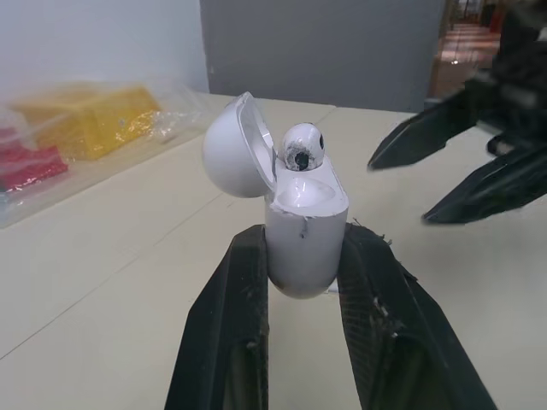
How far away does the lid sit from the point where this was shot, in inches? A rough figure will do.

Roughly 3 in from the viewpoint.

